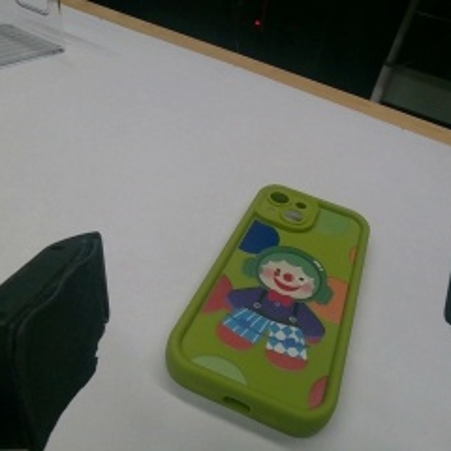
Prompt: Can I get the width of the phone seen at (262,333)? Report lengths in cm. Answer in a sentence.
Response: Side to side, the width of the phone seen at (262,333) is about 7.4 centimetres.

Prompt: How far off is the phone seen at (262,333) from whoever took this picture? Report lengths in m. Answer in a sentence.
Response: The z-distance from the camera to the phone seen at (262,333) is 0.184 metres.

